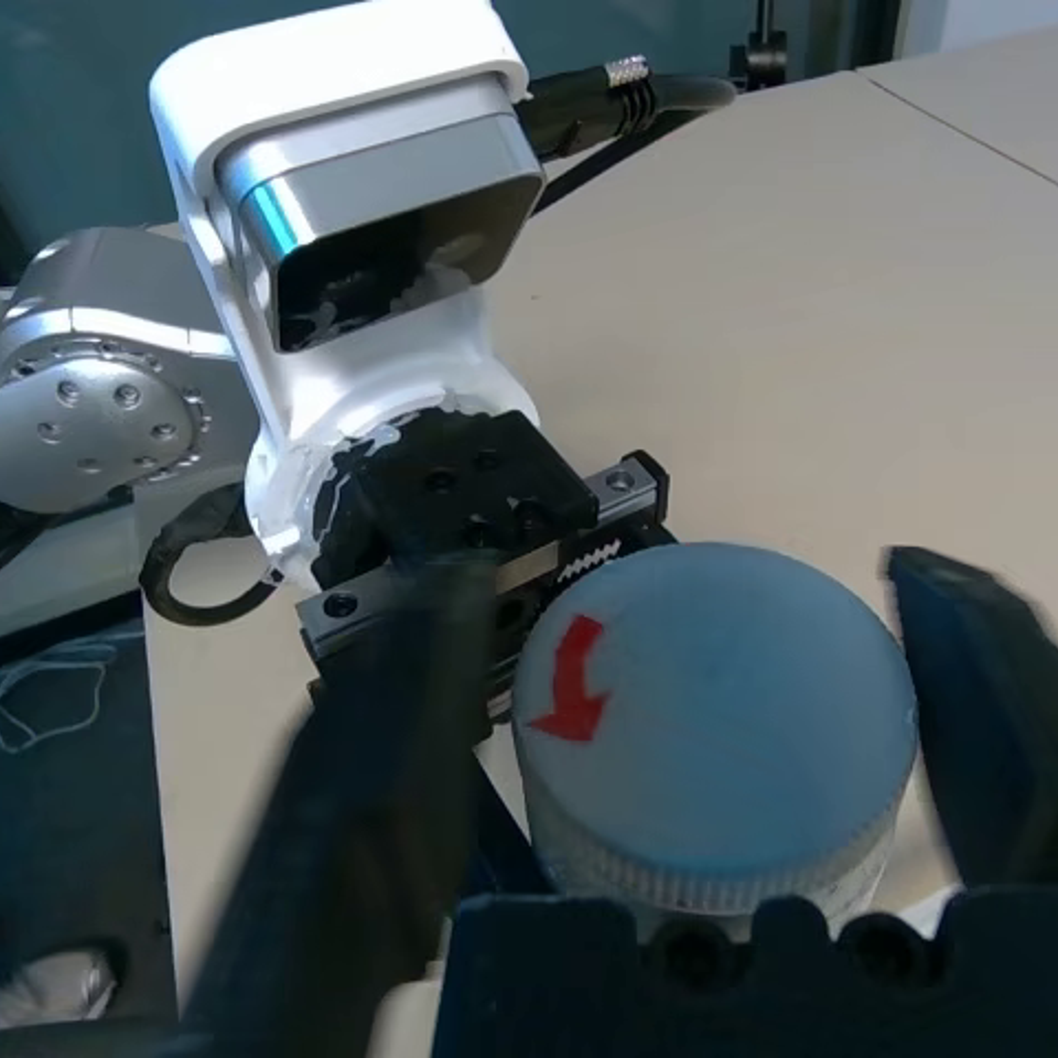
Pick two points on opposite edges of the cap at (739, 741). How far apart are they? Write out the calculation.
Actual size ~ 5.0 cm
Endpoints: (514, 741), (918, 741)
Size in the image = 918 - 514 = 404 px
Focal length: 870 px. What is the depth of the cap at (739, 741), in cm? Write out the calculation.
Depth = focal length * actual size / size in the image = 870 * 5.0 / 404 = 10.8 cm
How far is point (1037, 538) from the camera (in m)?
0.39
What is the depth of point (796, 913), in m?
0.06
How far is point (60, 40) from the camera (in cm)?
100.7
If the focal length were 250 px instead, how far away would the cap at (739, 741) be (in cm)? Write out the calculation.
Depth = focal length * actual size / size in the image = 250 * 5.0 / 404 = 3.1 cm
